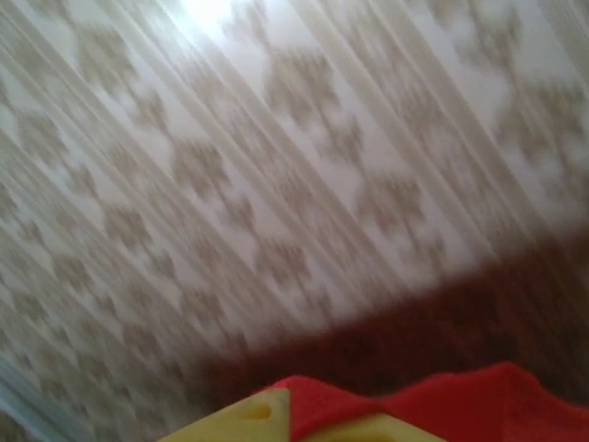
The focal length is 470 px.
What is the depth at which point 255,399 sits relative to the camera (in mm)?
83

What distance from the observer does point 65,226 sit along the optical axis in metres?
0.583

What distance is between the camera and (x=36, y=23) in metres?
0.448

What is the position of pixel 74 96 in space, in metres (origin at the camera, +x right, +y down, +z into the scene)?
(-0.227, -0.129, 0.478)

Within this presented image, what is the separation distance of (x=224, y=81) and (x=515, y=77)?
0.791 ft

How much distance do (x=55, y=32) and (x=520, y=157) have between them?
439mm

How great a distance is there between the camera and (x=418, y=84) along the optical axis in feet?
1.237

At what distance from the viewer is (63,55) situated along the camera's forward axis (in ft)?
1.499

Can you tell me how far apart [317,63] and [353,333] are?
0.301m

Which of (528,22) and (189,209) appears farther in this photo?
(189,209)

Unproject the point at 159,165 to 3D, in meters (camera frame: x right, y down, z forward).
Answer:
(-0.143, -0.058, 0.492)

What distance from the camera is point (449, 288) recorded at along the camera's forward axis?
0.466 m

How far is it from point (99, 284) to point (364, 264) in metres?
0.367

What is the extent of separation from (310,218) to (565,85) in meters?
0.243

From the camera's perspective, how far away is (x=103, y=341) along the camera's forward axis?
2.264 feet

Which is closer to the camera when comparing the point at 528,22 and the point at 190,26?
the point at 528,22

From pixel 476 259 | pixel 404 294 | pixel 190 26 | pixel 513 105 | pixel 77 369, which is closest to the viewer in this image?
pixel 513 105

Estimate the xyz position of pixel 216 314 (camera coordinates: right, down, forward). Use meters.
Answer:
(-0.098, 0.119, 0.585)

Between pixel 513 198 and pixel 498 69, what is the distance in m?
0.111

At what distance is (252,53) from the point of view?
40.3 centimetres

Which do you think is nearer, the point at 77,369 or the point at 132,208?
the point at 132,208

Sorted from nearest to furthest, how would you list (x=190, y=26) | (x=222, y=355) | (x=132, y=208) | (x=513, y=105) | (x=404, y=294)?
1. (x=513, y=105)
2. (x=190, y=26)
3. (x=404, y=294)
4. (x=132, y=208)
5. (x=222, y=355)

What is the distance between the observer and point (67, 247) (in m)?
0.604
